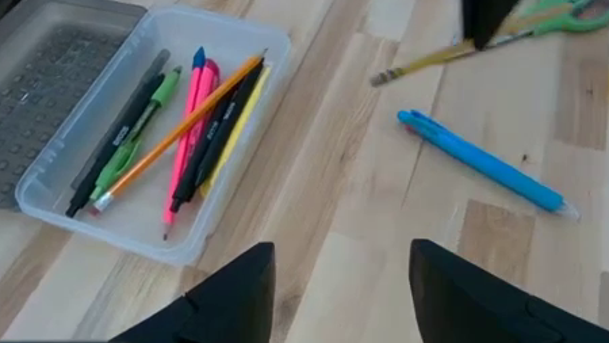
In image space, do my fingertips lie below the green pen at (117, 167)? yes
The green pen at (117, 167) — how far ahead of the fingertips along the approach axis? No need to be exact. 0.22 m
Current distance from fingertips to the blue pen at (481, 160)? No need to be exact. 0.25 m
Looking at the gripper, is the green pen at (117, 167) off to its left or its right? left
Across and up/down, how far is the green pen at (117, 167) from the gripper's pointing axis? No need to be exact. left 0.16 m / down 0.05 m
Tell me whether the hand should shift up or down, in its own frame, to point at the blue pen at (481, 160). down
